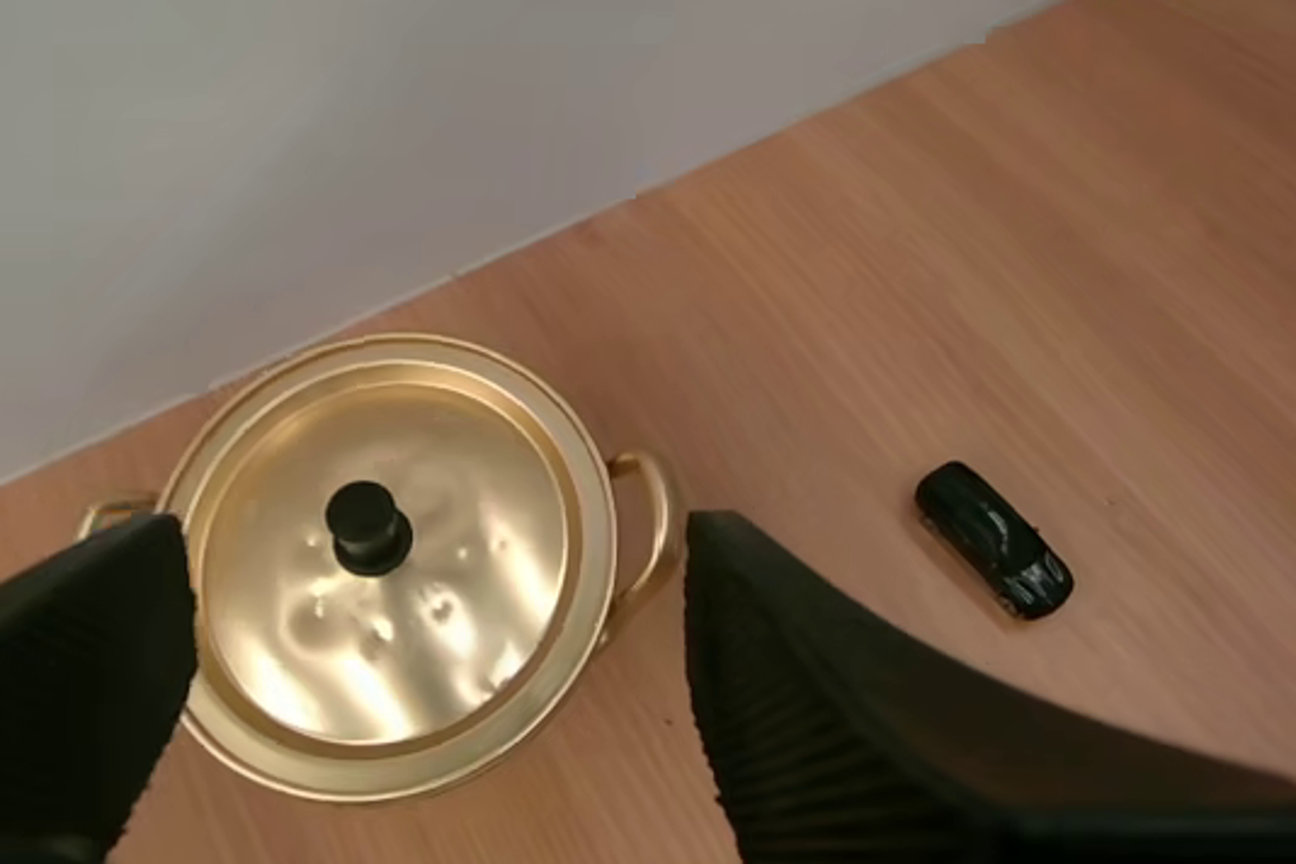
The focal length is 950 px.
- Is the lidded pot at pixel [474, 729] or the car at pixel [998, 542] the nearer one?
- The lidded pot
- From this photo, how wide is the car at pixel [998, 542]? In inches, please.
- 1.1 in
